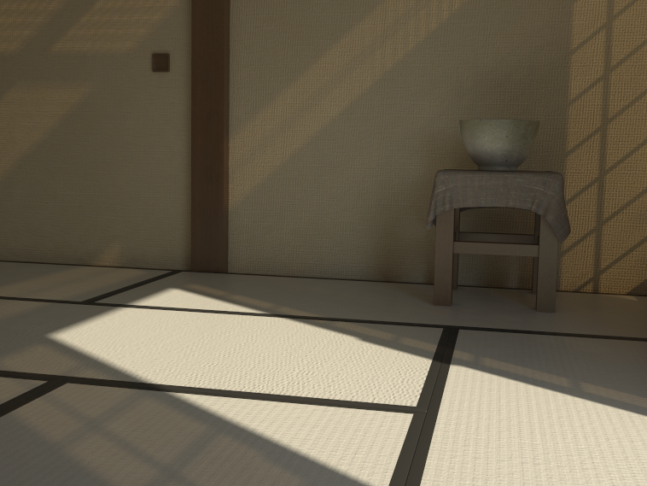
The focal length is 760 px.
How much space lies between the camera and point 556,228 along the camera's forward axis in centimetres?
313

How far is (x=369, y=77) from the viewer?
12.9ft

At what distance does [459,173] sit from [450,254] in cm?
35

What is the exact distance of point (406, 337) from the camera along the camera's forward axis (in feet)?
8.89

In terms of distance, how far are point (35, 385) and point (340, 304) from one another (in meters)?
1.49

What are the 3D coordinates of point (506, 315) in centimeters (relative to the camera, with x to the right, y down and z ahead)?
(76, 30, 313)

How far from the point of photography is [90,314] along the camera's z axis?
3016 millimetres

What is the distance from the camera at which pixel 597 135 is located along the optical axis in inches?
146

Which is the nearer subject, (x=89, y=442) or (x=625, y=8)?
(x=89, y=442)

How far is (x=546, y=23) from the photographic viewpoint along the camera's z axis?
370 cm

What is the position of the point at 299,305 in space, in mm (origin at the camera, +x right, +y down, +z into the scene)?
(-104, 268, 3272)

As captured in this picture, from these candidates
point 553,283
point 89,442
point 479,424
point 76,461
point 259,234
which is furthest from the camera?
point 259,234

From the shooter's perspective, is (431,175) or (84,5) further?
(84,5)

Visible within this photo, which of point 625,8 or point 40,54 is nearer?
point 625,8

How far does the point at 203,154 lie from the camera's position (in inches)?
162

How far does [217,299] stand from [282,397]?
142cm

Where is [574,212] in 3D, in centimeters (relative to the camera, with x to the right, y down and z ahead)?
(126, -15, 377)

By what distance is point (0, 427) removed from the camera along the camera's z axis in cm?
178

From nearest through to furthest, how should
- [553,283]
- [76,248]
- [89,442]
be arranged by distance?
1. [89,442]
2. [553,283]
3. [76,248]

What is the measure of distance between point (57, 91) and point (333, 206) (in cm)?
174

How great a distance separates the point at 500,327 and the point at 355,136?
149 centimetres

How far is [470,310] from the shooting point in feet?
10.6

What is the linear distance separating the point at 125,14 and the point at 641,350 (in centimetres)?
318
